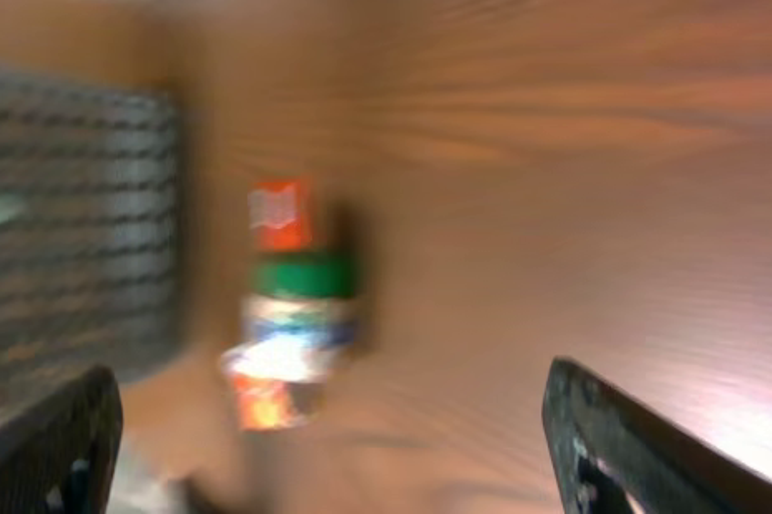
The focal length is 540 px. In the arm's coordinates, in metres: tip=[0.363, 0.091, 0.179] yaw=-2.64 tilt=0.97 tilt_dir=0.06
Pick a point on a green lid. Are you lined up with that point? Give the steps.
Green lid: pixel (296, 274)
Spot straight below the gripper: (712, 285)
Gap right in the image ≈ -0.227 m
Gap up in the image ≈ -0.025 m (measured in the arm's xy plane; from this camera angle, the point appears above the landing spot)
Image right, in the arm's axes = (cos(yaw), sin(yaw)) = (cos(-2.64), sin(-2.64)) = (-0.877, -0.481)
Image up, in the arm's axes = (-sin(yaw), cos(yaw)) = (0.481, -0.877)
Move = gap right * image right + gap up * image up = -0.227 * (-0.877, -0.481) + (-0.025) * (0.481, -0.877) = (0.187, 0.131) m
Goal = tip + move = (0.363, 0.091) + (0.187, 0.131) = (0.550, 0.222) m
Distance to move = sqrt(0.187^2 + 0.131^2) = 0.228 m
Lined up (within 0.02 m)? 0.228 >= 0.02, so no
